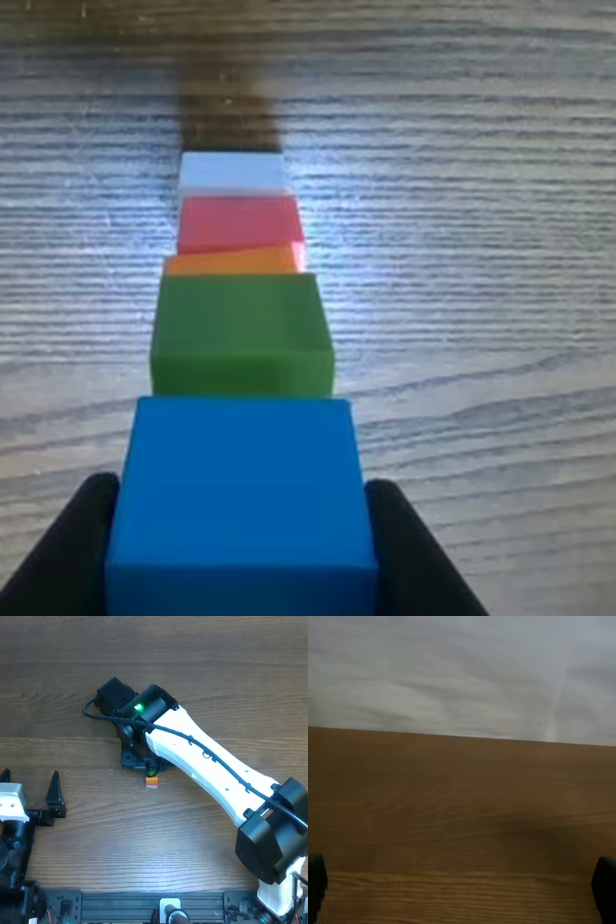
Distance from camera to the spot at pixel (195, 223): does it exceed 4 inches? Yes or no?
Yes.

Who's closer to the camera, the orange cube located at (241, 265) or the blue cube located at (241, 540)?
The blue cube.

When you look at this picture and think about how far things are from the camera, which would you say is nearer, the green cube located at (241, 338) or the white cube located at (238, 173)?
The green cube.

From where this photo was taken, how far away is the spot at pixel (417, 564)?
3.1 inches.

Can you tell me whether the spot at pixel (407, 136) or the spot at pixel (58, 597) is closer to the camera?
The spot at pixel (58, 597).

